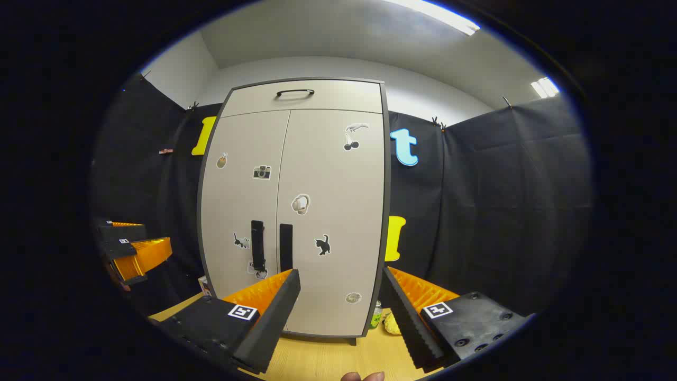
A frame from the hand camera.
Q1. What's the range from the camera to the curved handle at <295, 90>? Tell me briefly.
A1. The depth is 0.417 m.

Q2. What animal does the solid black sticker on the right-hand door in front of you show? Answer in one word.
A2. Cat

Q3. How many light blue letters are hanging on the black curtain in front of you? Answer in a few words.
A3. Just one

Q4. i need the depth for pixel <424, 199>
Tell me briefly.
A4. Depth: 1.046 m.

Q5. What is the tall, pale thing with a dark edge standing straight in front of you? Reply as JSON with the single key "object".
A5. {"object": "cabinet"}

